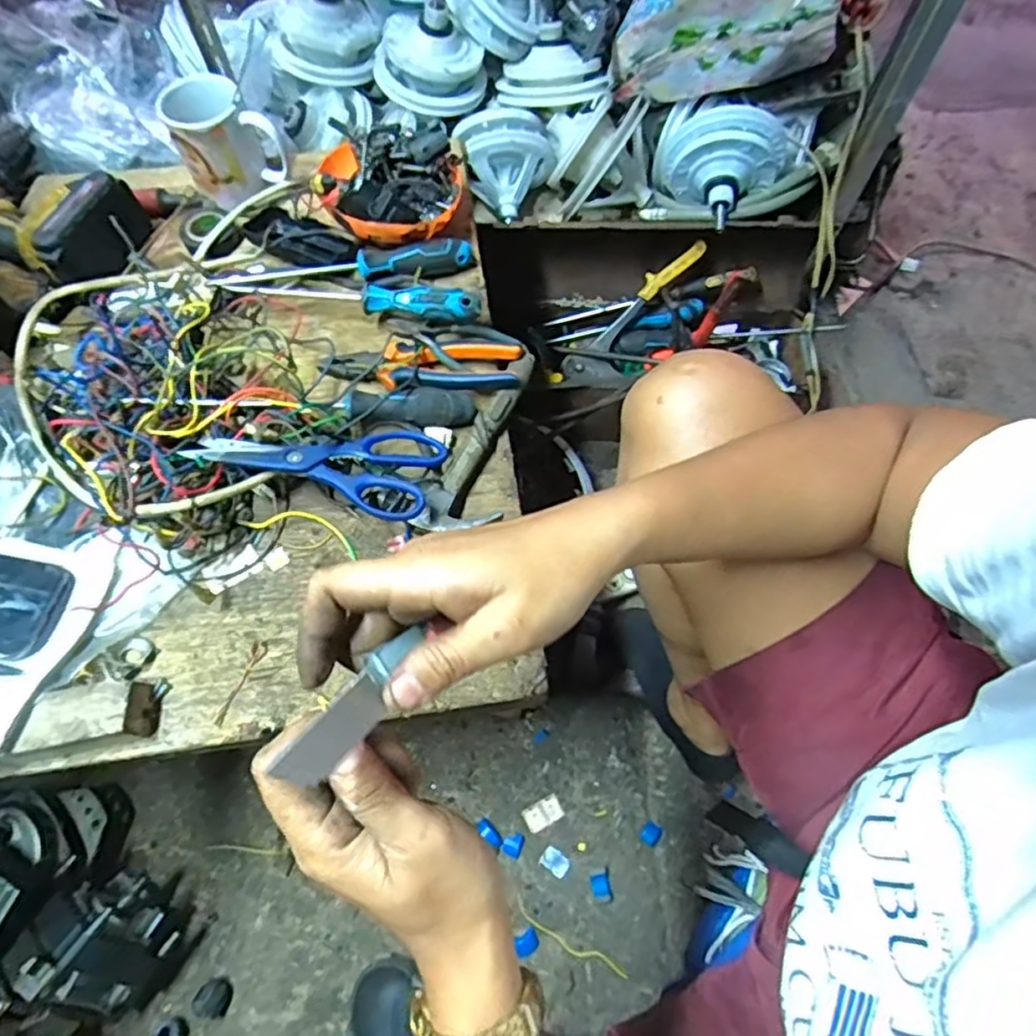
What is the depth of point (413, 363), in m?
0.60
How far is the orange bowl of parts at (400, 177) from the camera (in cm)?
67.5
